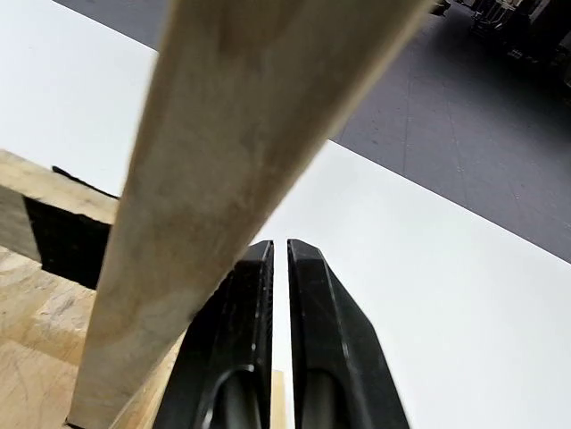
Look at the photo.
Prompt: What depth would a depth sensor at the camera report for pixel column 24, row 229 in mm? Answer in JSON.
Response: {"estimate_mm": 76}

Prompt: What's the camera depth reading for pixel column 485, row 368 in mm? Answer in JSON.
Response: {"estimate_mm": 249}

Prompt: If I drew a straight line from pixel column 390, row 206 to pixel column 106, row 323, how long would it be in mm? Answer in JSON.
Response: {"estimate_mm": 343}

